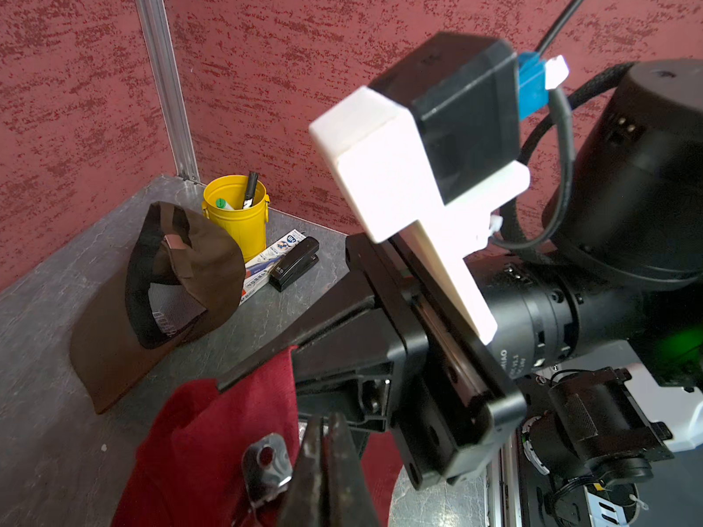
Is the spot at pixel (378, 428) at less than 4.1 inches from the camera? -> No
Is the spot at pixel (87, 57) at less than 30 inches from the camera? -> Yes
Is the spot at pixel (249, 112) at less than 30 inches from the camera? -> Yes
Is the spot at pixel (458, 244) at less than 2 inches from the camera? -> No
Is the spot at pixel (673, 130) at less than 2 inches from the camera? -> No
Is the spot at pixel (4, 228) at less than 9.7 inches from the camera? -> No
